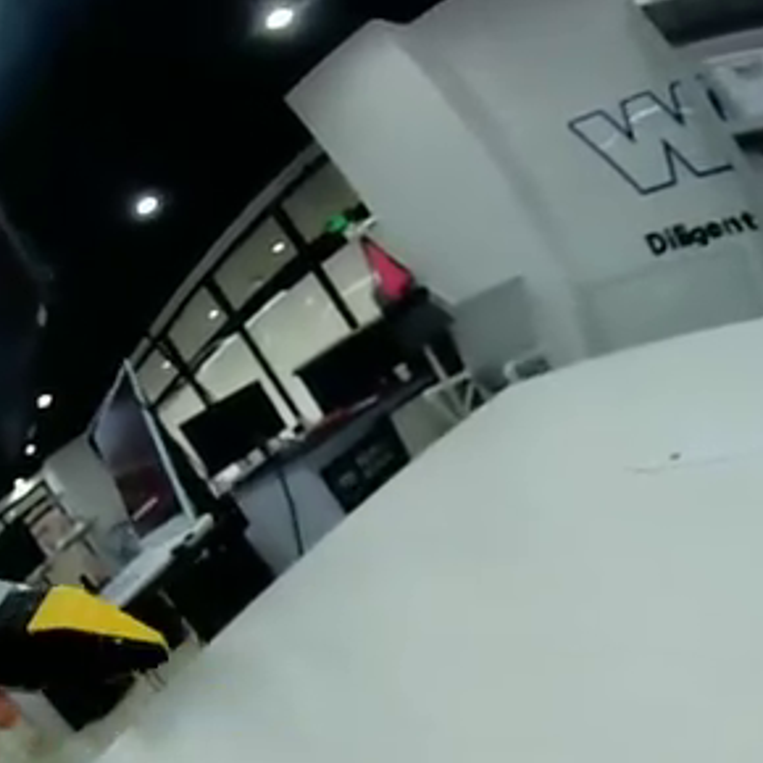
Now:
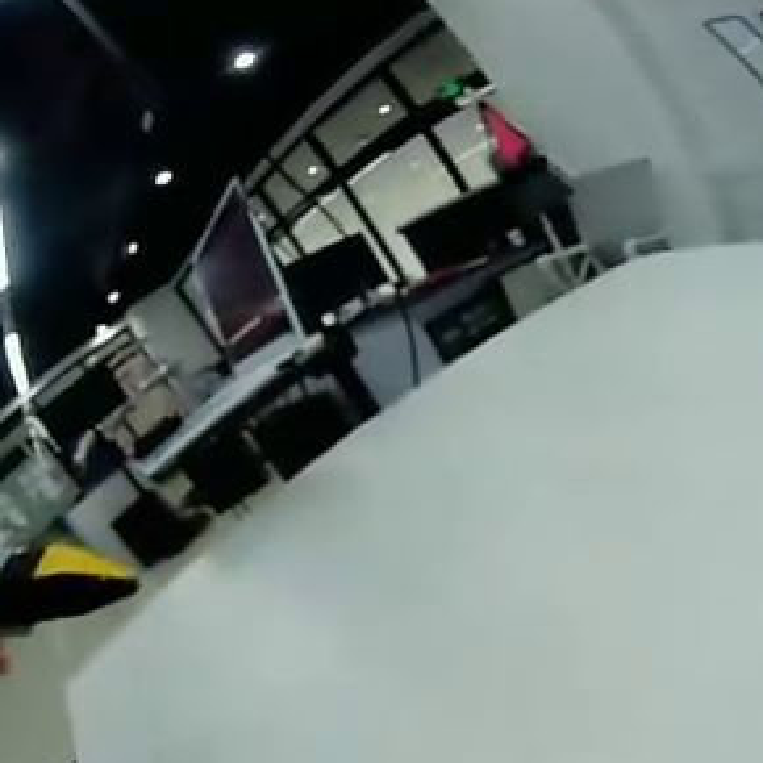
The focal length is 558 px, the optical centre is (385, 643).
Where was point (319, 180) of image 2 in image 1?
[219, 324]
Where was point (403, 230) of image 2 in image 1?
[299, 371]
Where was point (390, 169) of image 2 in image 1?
[285, 308]
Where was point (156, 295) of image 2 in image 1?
[70, 447]
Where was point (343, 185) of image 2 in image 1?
[241, 329]
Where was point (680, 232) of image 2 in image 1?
[554, 348]
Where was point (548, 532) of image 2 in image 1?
[398, 710]
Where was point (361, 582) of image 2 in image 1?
out of view
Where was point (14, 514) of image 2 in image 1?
out of view
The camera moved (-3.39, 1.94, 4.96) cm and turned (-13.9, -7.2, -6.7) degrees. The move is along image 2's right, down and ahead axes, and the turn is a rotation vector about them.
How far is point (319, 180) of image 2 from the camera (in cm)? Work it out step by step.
Match in image 1: (219, 324)
Lens distortion: too large to triangulate
Depth by eye ≈ 298.7 cm
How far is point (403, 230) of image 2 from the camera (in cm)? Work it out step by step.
Match in image 1: (299, 371)
Lens distortion: too large to triangulate
Depth by eye ≈ 256.9 cm
